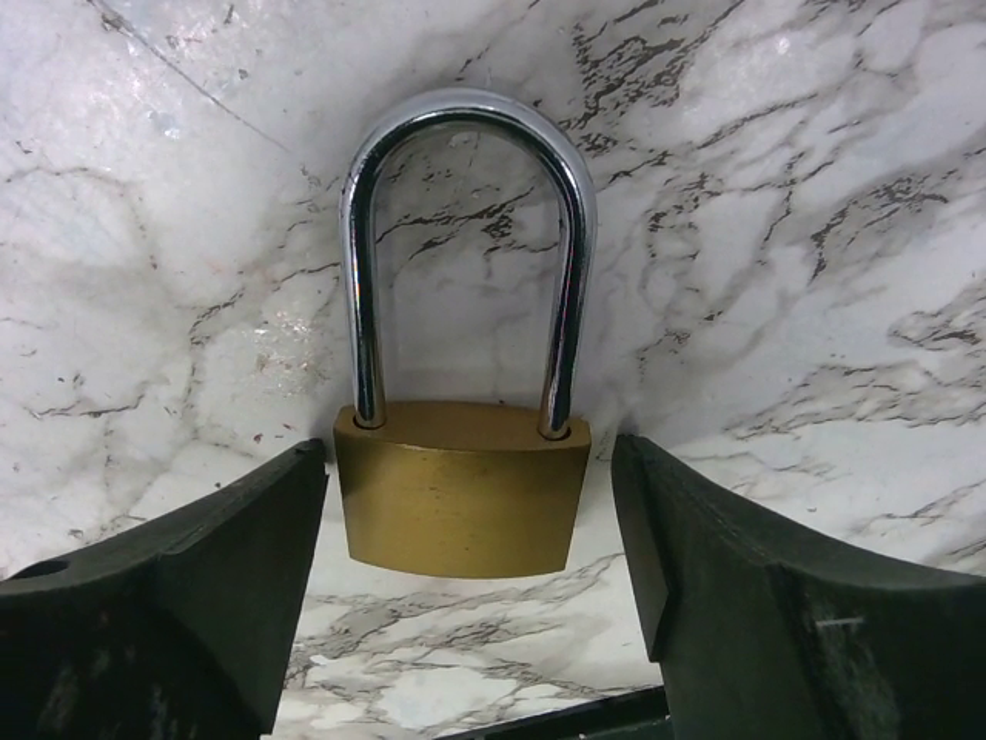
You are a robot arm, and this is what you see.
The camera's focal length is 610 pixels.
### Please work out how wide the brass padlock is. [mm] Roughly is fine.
roughly 46 mm

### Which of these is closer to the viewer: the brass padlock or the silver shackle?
the silver shackle

